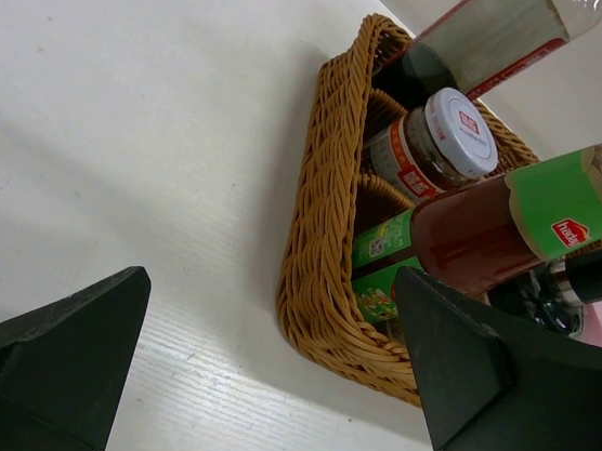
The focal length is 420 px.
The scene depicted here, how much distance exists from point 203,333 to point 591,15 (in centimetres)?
29.3

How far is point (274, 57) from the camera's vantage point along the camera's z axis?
1.147 feet

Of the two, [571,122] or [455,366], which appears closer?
[455,366]

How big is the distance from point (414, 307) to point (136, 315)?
0.09 meters

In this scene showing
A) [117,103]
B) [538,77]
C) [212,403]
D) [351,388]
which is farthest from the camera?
[538,77]

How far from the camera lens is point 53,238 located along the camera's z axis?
193mm

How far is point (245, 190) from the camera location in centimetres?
27.6

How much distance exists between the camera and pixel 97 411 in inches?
4.27

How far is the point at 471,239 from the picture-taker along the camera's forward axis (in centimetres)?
18.6

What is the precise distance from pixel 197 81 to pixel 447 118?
0.17m

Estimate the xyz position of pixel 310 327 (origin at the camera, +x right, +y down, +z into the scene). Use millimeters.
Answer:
(5, 57, 236)

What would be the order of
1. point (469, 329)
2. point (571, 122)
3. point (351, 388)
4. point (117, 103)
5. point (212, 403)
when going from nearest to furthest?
point (469, 329) → point (212, 403) → point (117, 103) → point (351, 388) → point (571, 122)

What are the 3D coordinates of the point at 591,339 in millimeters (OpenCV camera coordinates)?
(167, 65, 247)

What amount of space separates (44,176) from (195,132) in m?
0.10

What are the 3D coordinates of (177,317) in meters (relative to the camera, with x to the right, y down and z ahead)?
(-0.064, 0.048, 0.215)

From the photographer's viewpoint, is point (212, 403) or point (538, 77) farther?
point (538, 77)

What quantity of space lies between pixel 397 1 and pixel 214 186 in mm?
438

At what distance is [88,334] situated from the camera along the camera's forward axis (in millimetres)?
104

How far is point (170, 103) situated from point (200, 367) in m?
0.16

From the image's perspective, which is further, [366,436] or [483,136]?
[483,136]

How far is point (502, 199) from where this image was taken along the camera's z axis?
17.9 cm

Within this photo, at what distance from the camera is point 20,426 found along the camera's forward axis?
7.7cm

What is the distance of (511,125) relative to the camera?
677 millimetres
